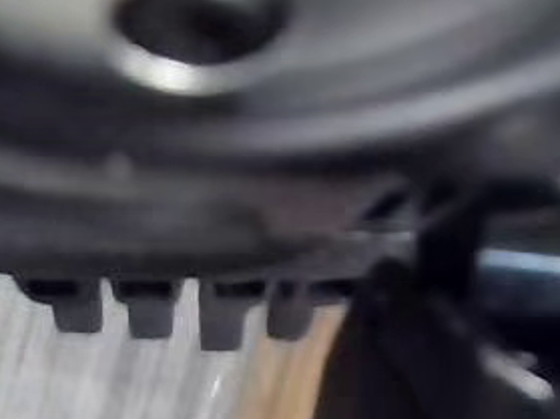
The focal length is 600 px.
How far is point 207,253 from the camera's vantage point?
0.225 ft

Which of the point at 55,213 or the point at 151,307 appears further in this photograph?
the point at 151,307

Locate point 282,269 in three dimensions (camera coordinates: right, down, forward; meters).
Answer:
(0.000, 0.008, 0.079)

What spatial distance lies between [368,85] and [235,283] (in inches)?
2.17

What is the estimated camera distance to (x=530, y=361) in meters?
0.050

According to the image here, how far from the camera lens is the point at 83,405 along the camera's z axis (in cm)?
74.6

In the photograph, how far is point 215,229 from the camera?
0.199ft

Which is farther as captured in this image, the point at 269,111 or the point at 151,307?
the point at 151,307

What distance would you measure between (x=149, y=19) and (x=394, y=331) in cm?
3.5

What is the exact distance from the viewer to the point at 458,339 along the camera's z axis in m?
0.053

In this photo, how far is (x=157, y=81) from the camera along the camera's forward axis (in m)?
0.047

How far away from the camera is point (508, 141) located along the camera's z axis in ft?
0.174

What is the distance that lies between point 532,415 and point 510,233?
1.7 centimetres

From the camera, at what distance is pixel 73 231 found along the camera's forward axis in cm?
6.0

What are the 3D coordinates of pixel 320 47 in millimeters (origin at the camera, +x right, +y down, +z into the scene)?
(2, -11, 47)

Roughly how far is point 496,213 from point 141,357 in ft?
2.584

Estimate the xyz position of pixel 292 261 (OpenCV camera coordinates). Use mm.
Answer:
(1, 6, 73)

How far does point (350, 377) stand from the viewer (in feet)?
0.205

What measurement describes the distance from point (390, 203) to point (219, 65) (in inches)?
0.81

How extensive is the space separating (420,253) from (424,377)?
14 mm

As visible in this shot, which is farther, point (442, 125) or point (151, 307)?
point (151, 307)
